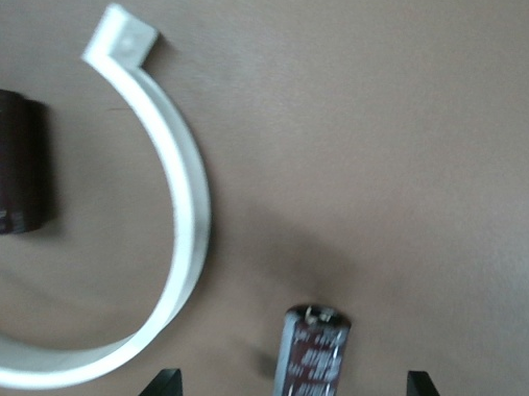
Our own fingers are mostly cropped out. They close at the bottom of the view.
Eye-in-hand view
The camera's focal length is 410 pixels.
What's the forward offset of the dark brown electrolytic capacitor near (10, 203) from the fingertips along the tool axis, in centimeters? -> Roughly 1.8 centimeters.
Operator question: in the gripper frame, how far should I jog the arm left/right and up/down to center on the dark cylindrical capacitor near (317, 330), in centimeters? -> The gripper should go 1.0 centimeters right and 2.3 centimeters up.
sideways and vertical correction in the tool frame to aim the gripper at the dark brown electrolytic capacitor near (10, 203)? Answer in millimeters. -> You'd move 125 millimeters left and 78 millimeters up.
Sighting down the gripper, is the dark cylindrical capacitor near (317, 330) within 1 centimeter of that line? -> Nope
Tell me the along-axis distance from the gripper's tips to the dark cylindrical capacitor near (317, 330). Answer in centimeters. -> 1.3 centimeters.
